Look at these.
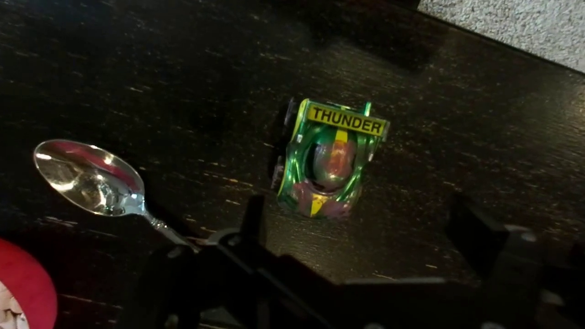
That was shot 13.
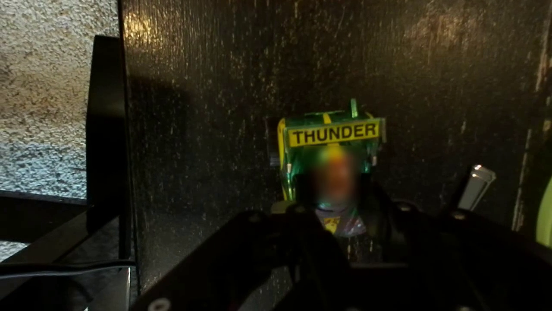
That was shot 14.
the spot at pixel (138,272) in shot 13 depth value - 25 cm
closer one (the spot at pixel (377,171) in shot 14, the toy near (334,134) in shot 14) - The toy near (334,134) in shot 14
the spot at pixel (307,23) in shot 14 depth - 20 cm
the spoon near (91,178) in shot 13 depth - 22 cm
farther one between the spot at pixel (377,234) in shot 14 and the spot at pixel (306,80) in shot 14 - The spot at pixel (306,80) in shot 14
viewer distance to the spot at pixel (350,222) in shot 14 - 18 cm
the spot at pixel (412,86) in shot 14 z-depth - 20 cm
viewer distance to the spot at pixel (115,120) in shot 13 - 23 cm
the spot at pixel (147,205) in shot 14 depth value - 22 cm
